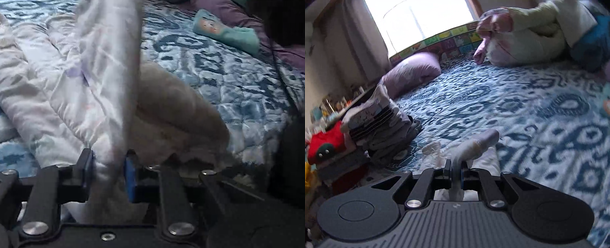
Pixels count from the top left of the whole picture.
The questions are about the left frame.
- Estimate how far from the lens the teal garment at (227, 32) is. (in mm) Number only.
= 635
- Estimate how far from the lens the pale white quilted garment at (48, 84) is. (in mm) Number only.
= 223
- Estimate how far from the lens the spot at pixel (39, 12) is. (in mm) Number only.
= 467
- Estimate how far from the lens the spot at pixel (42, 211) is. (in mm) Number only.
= 66
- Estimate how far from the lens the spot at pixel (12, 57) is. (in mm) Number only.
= 235
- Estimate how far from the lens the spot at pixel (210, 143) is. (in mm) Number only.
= 259
